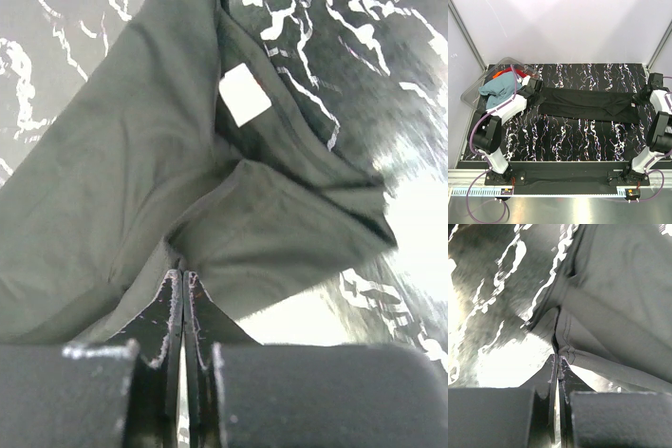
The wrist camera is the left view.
The side of the gripper that the white neck label at (244, 95) is on is the right.
Ignoring sideways offset, the cloth at (126, 180) is ahead of the fingertips along the tool axis by six inches.
Horizontally, the cloth at (126, 180) is offset from the gripper to the left.
The fingertips would draw even with the white neck label at (244, 95) after a forward move of five inches.
